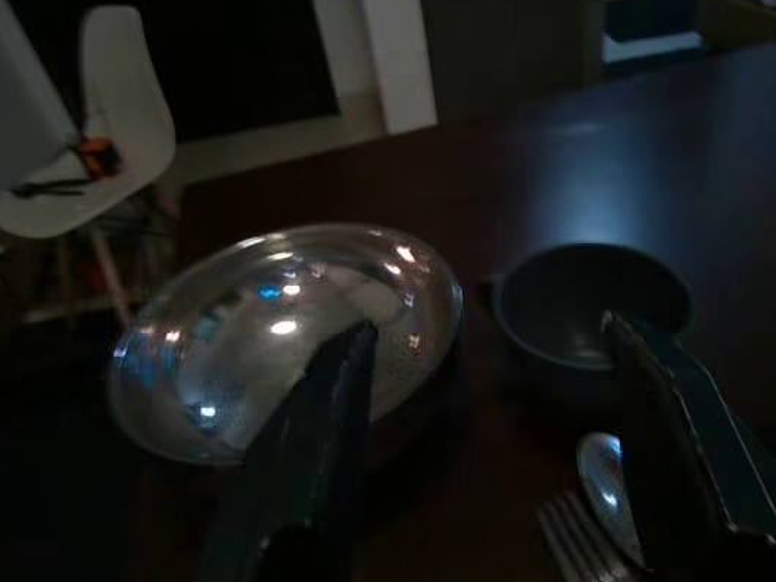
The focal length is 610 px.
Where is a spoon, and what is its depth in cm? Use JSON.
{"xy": [600, 450], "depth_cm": 28.4}
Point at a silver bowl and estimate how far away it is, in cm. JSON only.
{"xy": [220, 346], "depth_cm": 33.4}
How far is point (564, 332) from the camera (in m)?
0.347
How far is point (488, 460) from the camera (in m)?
0.309
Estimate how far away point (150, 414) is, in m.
0.285
